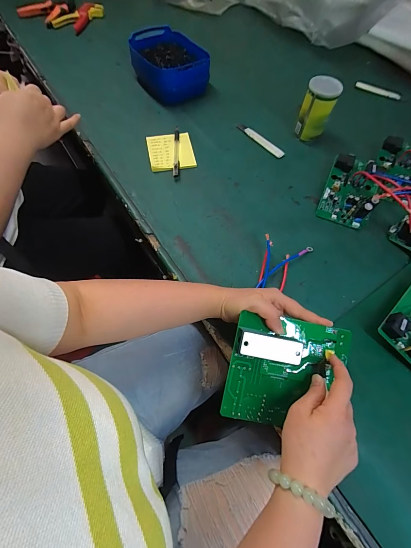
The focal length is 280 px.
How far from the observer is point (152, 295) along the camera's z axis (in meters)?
0.372

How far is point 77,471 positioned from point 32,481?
0.104ft

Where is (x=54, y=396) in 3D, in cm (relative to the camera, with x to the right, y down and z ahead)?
(-10.9, 8.9, 20.0)

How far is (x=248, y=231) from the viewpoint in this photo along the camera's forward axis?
1.701 feet

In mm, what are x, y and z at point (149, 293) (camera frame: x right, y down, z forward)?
(-75, 26, 372)

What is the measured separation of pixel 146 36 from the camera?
2.352ft

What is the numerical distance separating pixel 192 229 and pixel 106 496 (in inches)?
16.13

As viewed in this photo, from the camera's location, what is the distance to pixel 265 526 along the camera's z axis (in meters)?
0.273

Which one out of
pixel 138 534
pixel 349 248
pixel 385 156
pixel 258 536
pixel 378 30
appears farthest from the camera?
pixel 378 30

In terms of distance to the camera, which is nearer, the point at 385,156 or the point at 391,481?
the point at 391,481

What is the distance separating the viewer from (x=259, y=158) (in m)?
0.619

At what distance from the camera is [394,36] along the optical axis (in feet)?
2.404

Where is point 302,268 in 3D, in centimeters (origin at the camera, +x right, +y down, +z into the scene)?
(17.2, -1.0, 49.2)

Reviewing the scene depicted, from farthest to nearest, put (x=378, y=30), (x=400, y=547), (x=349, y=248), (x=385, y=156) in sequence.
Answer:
(x=378, y=30) → (x=385, y=156) → (x=349, y=248) → (x=400, y=547)

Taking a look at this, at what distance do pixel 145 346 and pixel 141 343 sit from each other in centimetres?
1.5

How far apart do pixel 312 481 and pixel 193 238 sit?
1.265 feet

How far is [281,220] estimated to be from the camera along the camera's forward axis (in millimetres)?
537

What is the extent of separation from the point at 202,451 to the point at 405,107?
36.20 inches

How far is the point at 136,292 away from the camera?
0.370 meters

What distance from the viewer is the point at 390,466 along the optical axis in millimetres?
357

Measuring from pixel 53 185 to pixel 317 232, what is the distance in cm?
74.1

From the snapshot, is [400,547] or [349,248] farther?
[349,248]
